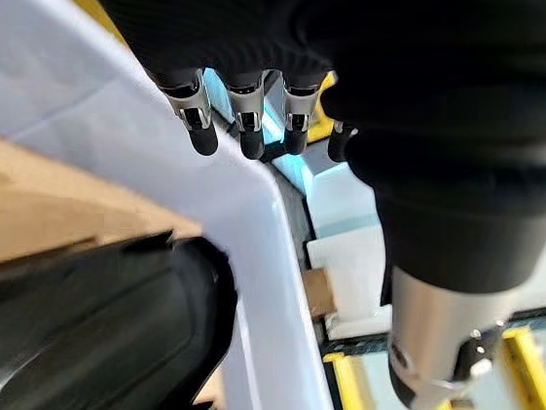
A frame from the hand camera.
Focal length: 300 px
> The spot at <169, 52> or the spot at <105, 356>: which one is nearer the camera?
The spot at <169, 52>
> Range to the spot at <417, 246>?
6.3 cm
> the depth at the spot at <139, 409>?
19.3 cm
> hey which is further back, the spot at <461, 202> or the spot at <129, 123>
The spot at <129, 123>
